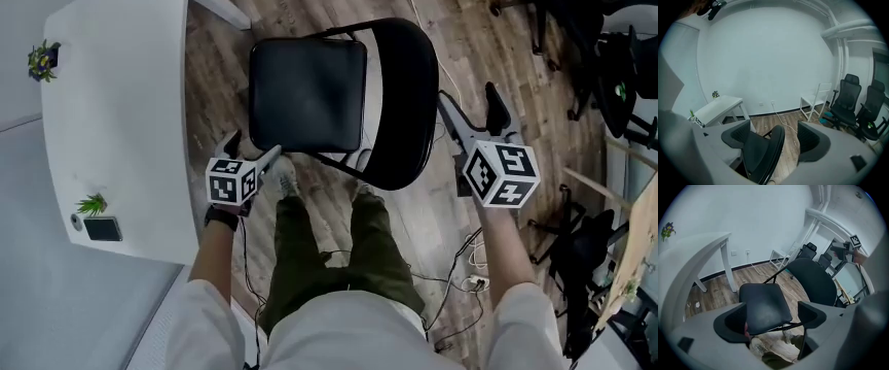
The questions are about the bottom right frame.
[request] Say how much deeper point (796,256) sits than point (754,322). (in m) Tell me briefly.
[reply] Around 1.724 m, I think.
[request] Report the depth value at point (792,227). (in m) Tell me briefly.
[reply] That's 1.182 m.
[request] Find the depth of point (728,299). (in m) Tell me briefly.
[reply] Roughly 0.598 m from the viewpoint.
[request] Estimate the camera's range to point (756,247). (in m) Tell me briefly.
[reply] Close to 0.980 m.
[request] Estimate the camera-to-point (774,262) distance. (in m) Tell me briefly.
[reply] Maybe 1.745 m.
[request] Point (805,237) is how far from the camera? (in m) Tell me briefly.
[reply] It's 1.462 m away.
